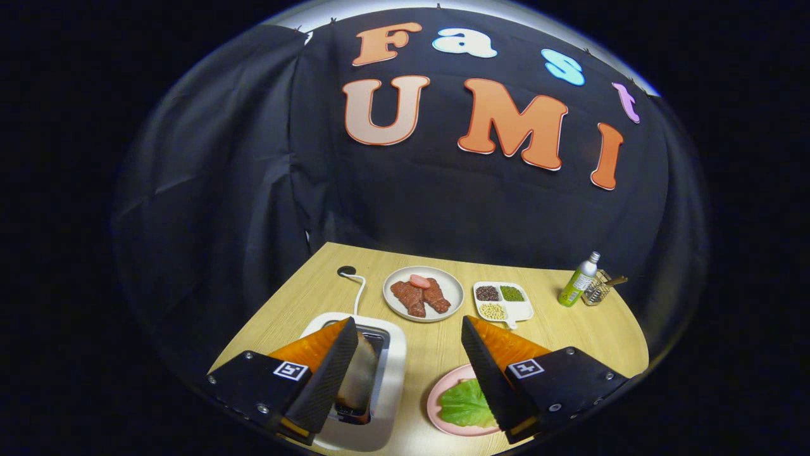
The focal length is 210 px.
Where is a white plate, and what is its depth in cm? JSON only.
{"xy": [396, 303], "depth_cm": 44.6}
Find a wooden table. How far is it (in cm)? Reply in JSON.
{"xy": [569, 329], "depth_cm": 36.0}
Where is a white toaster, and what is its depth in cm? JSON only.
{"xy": [393, 370], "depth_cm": 15.9}
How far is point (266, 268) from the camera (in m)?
0.699
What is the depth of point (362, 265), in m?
0.586
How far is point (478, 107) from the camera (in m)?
0.490
